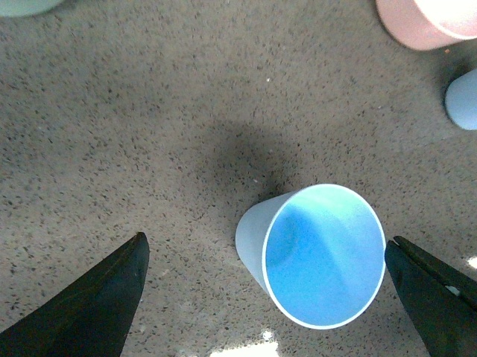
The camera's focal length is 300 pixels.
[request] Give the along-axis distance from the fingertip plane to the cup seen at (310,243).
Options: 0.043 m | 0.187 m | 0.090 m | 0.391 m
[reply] 0.090 m
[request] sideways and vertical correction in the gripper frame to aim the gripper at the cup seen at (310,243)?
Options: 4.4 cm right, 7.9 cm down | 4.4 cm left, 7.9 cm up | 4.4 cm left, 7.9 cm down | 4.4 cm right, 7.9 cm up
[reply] 4.4 cm right, 7.9 cm down
